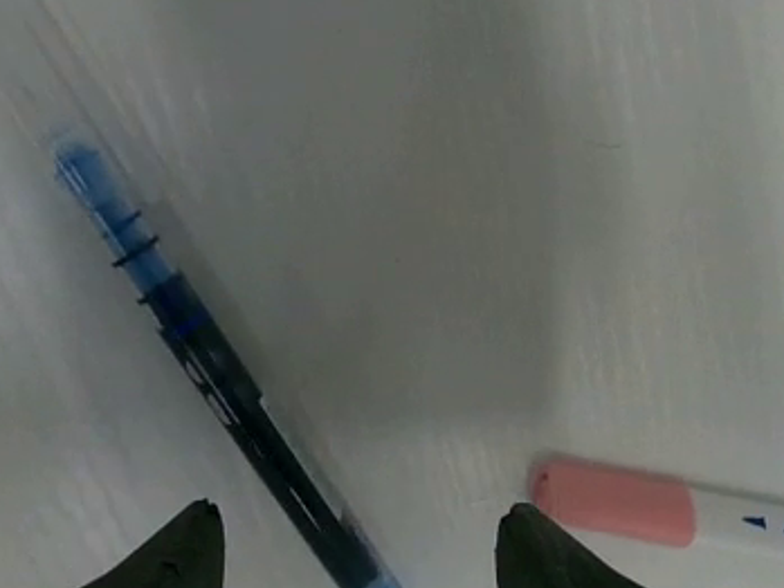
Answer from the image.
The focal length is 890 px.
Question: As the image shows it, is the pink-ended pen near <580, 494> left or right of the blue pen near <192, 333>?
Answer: right

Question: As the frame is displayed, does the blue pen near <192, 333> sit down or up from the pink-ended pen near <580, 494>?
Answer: up

